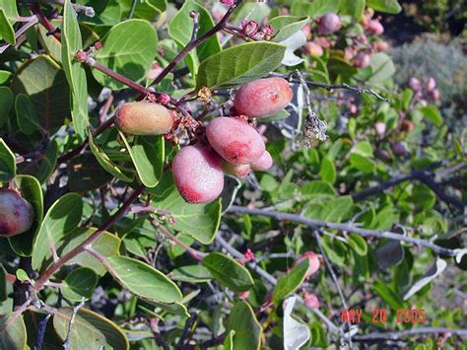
How far back from the lens is the green leaf at pixel 239,64 in cm?
=> 22.9 cm from the camera.
How far back from the lens is the unripe green fruit at pixel 144,118 in cm?
=> 22.6 cm from the camera.
How far back from the lens is the cluster of fruit at pixel 218,139 in cm?
=> 21.8 cm from the camera.
How far back from the lens is the spot at 44,106 in cm?
=> 29.1 cm from the camera.
How far back from the lens is the spot at 236,80 in cm?
=> 23.4 cm from the camera.
How far back from the lens is the spot at 155,0 in cm?
=> 30.9 cm from the camera.
The cluster of fruit at pixel 218,139 to the green leaf at pixel 239,64, how far in cm?
=> About 2.3 cm apart.
